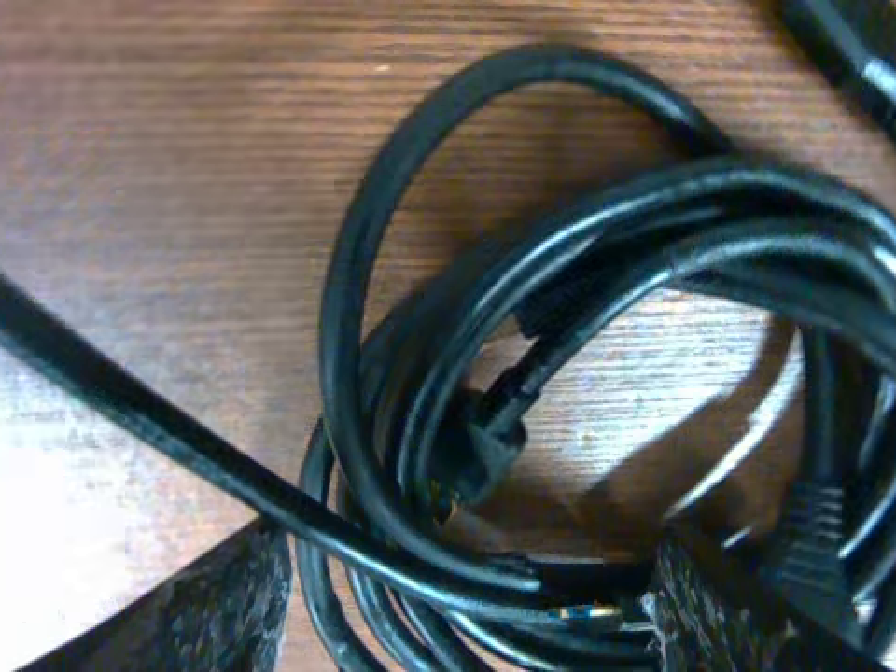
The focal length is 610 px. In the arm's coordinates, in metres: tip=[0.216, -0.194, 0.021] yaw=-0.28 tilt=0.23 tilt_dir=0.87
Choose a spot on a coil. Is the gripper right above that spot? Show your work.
Coil: pixel (633, 336)
Where the gripper would land: (469, 489)
Gap right in the image ≈ 0.034 m
Gap up in the image ≈ 0.026 m
Image right, in the arm's axes = (cos(yaw), sin(yaw)) = (cos(-0.28), sin(-0.28)) = (0.961, -0.276)
Image up, in the arm's axes = (-sin(yaw), cos(yaw)) = (0.276, 0.961)
Move = gap right × image right + gap up × image up = 0.034 × (0.961, -0.276) + 0.026 × (0.276, 0.961) = (0.040, 0.016) m
New position = tip + move = (0.216, -0.194) + (0.040, 0.016) = (0.256, -0.178) m
Length of the move = √(0.040² + 0.016²) = 0.043 m
Lined up (within 0.02 m)? 0.043 ≥ 0.02, so no
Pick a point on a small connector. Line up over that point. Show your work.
Small connector: pixel (484, 439)
Where the gripper would land: (469, 489)
Gap right in the image ≈ 0.002 m
Gap up in the image ≈ 0.010 m
Image right, in the arm's axes = (cos(yaw), sin(yaw)) = (cos(-0.28), sin(-0.28)) = (0.961, -0.276)
Image up, in the arm's axes = (-sin(yaw), cos(yaw)) = (0.276, 0.961)
Move = gap right × image right + gap up × image up = 0.002 × (0.961, -0.276) + 0.010 × (0.276, 0.961) = (0.005, 0.009) m
New position = tip + move = (0.216, -0.194) + (0.005, 0.009) = (0.221, -0.185) m
Length of the move = √(0.005² + 0.009²) = 0.010 m
Lined up before moving (within 0.02 m)? 0.010 < 0.02, so yes
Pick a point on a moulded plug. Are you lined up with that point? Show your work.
Moulded plug: pixel (857, 58)
Where the gripper would land: (469, 489)
Gap right in the image ≈ 0.069 m
Gap up in the image ≈ 0.079 m
Image right, in the arm's axes = (cos(yaw), sin(yaw)) = (cos(-0.28), sin(-0.28)) = (0.961, -0.276)
Image up, in the arm's axes = (-sin(yaw), cos(yaw)) = (0.276, 0.961)
Move = gap right × image right + gap up × image up = 0.069 × (0.961, -0.276) + 0.079 × (0.276, 0.961) = (0.088, 0.057) m
New position = tip + move = (0.216, -0.194) + (0.088, 0.057) = (0.304, -0.137) m
Length of the move = √(0.088² + 0.057²) = 0.105 m
Lined up (within 0.02 m)? 0.105 ≥ 0.02, so no
